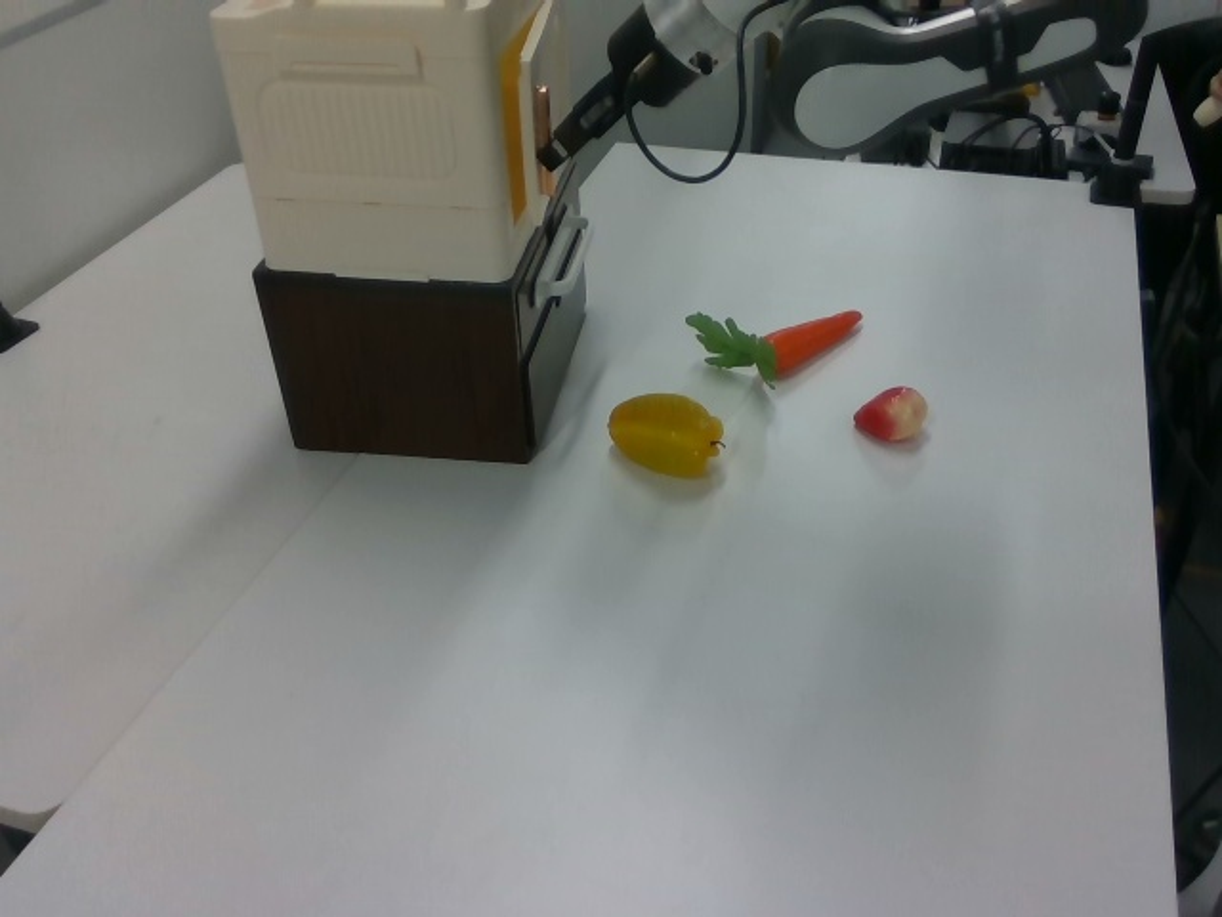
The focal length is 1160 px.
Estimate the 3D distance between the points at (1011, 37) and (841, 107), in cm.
12.2
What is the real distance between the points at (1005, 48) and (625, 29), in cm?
31.0
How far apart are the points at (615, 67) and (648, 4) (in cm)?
5.9
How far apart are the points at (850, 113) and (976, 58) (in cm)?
9.2
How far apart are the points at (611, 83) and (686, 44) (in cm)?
8.0
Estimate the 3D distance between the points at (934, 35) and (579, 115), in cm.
29.9
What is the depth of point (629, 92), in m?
0.972
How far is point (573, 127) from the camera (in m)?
0.987
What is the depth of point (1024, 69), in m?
0.823
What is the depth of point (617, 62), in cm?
96.4
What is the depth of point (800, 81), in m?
0.842
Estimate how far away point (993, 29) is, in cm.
80.4
